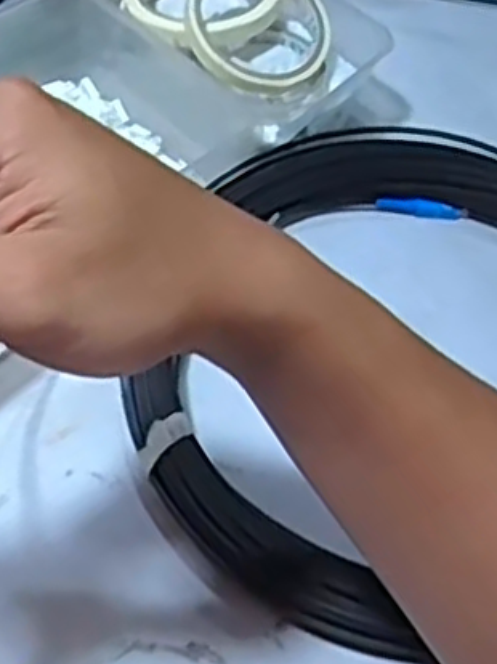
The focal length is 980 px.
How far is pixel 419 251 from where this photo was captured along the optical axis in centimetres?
56.9

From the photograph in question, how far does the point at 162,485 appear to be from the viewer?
0.454 m

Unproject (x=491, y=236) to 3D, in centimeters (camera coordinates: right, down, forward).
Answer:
(14.3, -5.7, 57.7)

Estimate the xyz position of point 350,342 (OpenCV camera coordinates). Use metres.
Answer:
(0.030, 0.002, 0.294)

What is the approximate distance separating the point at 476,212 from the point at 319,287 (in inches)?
12.22

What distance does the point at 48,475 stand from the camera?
47.9 centimetres

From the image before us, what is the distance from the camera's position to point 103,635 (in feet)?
1.434

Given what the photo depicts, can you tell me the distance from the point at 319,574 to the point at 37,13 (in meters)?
0.396

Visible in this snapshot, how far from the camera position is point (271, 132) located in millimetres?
556

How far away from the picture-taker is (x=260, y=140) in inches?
22.08

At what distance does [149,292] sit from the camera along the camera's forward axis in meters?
0.255

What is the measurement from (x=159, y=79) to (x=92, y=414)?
0.792ft

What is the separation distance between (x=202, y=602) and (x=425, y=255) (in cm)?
23.5

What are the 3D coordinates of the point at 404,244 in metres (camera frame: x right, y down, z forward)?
(0.091, -0.052, 0.569)

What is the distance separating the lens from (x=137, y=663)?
431 mm

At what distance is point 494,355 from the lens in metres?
0.545
